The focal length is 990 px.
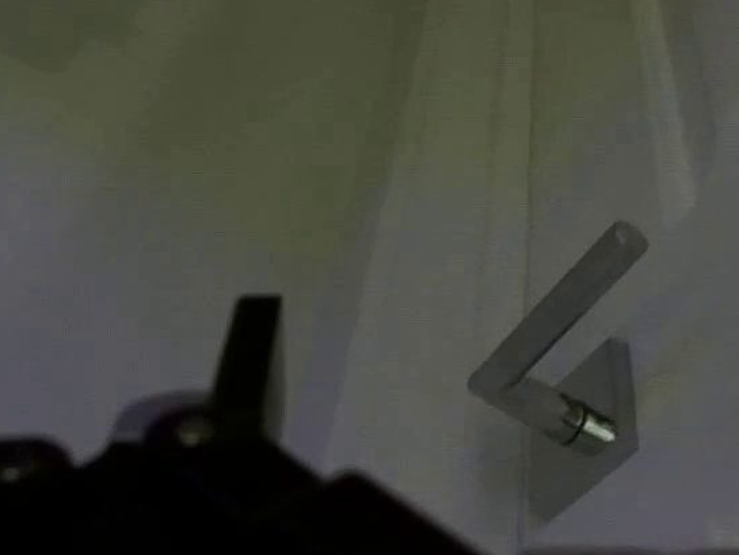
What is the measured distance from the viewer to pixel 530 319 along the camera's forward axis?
0.461 m

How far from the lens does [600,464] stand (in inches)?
19.68

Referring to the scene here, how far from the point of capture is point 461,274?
654 mm

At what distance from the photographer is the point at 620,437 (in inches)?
19.55

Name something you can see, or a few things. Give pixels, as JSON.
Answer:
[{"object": "lever", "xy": [559, 314]}]

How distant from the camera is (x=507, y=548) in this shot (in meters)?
0.518

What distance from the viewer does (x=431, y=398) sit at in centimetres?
56.0

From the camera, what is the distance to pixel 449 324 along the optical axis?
0.610 m
